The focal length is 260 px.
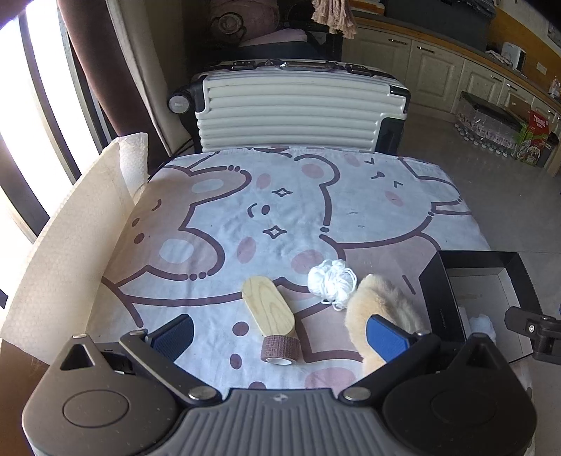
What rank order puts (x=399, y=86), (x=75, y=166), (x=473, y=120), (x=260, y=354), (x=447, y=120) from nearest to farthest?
1. (x=260, y=354)
2. (x=75, y=166)
3. (x=399, y=86)
4. (x=473, y=120)
5. (x=447, y=120)

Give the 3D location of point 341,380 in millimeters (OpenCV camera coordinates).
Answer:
(75, 151, 282)

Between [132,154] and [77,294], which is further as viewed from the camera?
[132,154]

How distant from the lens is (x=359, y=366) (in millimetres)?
292

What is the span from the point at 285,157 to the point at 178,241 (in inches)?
11.56

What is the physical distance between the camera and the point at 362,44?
0.937 m

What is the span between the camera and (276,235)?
42.0 centimetres

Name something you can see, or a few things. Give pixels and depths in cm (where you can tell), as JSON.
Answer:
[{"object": "cream fluffy toy", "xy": [382, 308]}, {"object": "brown tape roll", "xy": [280, 348], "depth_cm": 27.0}, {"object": "white yarn ball", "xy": [331, 280], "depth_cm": 32.2}, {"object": "white ribbed suitcase", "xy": [298, 109], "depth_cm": 50.0}]

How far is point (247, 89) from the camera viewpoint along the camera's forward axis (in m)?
0.460

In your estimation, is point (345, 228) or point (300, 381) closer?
point (300, 381)

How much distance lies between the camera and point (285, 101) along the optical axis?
48.6 centimetres

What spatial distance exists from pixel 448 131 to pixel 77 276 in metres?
1.660

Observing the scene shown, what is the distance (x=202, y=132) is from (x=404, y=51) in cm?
118.9

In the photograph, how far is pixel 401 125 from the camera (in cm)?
51.8

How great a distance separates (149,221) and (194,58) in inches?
22.40

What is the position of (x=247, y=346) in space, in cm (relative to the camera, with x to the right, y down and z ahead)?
(-4.0, 11.5, 31.3)

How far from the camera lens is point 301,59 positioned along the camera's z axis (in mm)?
540

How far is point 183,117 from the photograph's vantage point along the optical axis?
523 mm
